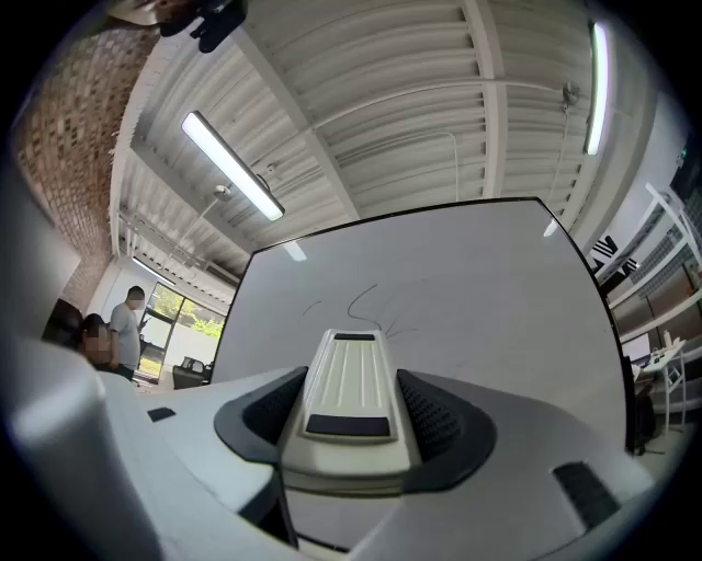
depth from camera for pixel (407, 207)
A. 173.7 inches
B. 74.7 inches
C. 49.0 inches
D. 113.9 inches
B
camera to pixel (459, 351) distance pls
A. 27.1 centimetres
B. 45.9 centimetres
A
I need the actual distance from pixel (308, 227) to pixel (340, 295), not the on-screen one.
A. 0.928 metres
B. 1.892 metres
B
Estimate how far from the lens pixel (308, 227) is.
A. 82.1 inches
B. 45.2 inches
A
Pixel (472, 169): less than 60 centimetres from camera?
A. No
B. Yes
A
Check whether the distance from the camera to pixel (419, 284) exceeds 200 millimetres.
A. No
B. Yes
B
